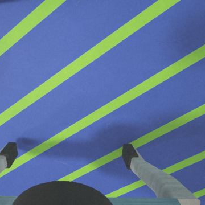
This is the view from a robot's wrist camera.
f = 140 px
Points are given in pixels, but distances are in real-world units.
Prompt: Tell me how far it is between the spot at pixel 120,53 and the spot at pixel 0,182.
Response: About 17.8 cm, straight-line.

Prompt: What distance separates the spot at pixel 120,53 from the camera?
Response: About 11.4 cm from the camera.

Prompt: Compared with the spot at pixel 72,66, is the spot at pixel 60,177 farther from the camera?
Response: yes

